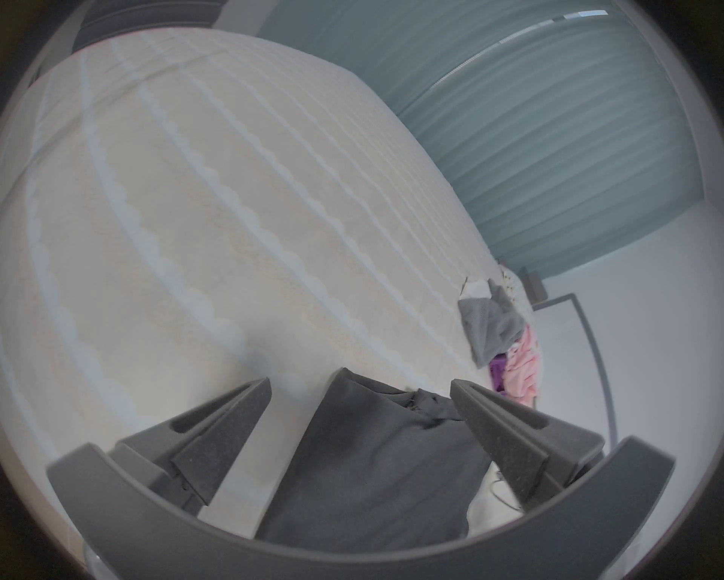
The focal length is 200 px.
> In this image, is the spot at pixel (328,227) over 50 centimeters away from the camera? (Y/N)
N
> Report the point-to-point distance between the spot at pixel (330,168) and the spot at pixel (243,374). Reply in plain English.
About 26.7 centimeters.
> Need the closer of the spot at pixel (482,165) and the spot at pixel (279,402) to the camera. Reply in plain English.
The spot at pixel (279,402).
> Give me the depth of the spot at pixel (243,374). Reply in plain English.
11.0 centimeters.
> Find the distance between the spot at pixel (279,402) and the spot at pixel (467,153). Reply in plain English.
Straight line: 155.2 centimeters.
> The spot at pixel (467,153) vs the spot at pixel (330,168): is the first one nearer the camera? (Y/N)
N
> distance from camera to the spot at pixel (424,363)? Reply in plain English.
I'd say 23.6 centimeters.
